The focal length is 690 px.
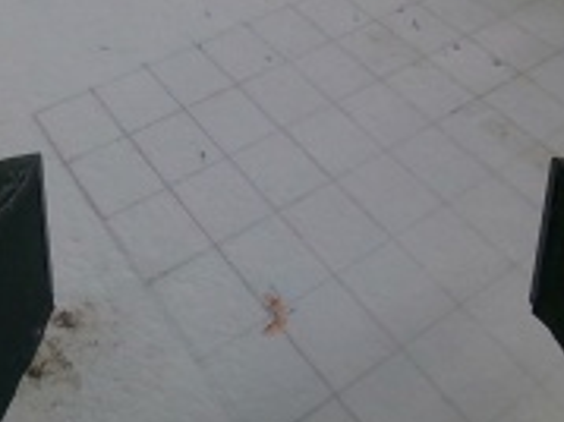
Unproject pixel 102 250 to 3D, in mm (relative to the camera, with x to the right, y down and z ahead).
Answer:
(-46, 10, 173)

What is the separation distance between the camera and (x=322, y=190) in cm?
19.1

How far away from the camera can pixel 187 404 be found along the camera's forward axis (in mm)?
151

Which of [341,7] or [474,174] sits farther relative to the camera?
[341,7]

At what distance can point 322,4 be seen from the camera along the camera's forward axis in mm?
244

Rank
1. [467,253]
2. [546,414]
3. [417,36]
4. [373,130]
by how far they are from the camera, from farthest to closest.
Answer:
[417,36]
[373,130]
[467,253]
[546,414]

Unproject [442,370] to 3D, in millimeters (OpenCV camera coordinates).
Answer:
(36, 36, 161)

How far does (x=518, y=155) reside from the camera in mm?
204

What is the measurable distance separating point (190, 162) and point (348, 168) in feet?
0.147

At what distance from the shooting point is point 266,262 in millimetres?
175

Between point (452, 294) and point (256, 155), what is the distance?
65 millimetres

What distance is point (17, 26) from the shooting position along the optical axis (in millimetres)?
227

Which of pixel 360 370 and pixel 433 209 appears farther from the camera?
pixel 433 209

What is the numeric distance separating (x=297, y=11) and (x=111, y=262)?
0.119m

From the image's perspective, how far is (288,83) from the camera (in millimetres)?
217

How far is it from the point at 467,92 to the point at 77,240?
0.128 meters

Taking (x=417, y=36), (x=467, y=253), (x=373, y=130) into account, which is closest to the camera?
(x=467, y=253)

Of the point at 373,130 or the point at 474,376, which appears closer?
the point at 474,376

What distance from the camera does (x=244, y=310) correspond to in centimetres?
16.7

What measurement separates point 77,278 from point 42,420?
0.036 m

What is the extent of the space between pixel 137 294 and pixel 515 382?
0.090 metres

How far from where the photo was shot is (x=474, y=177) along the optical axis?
0.198m

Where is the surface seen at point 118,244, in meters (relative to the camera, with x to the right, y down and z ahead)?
(-0.043, 0.008, 0.175)
